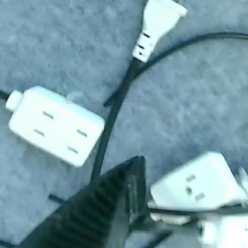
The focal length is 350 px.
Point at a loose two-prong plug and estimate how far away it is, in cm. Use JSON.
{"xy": [160, 14], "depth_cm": 20.3}
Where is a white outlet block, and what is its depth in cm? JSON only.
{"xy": [57, 123], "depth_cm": 20.2}
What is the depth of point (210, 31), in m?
0.209
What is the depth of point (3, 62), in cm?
21.1
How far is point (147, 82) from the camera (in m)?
0.215
